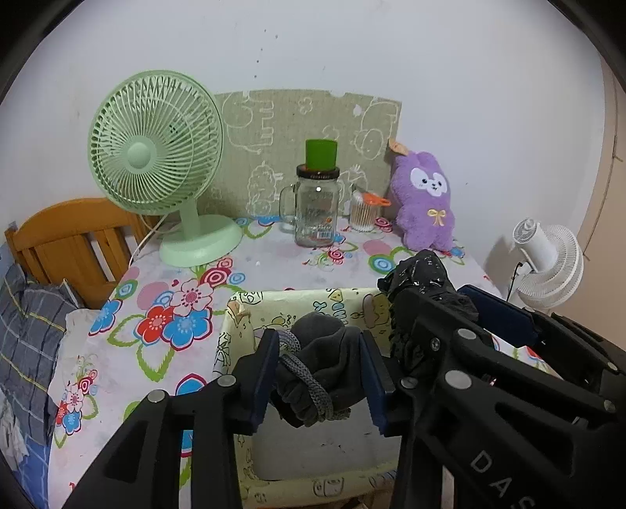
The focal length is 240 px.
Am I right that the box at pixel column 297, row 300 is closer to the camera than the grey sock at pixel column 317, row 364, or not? no
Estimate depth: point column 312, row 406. 10.3 cm
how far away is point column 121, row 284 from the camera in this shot 33.0 cm
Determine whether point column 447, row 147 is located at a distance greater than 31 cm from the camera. yes
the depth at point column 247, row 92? 36.1 cm
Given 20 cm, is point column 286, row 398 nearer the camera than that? yes
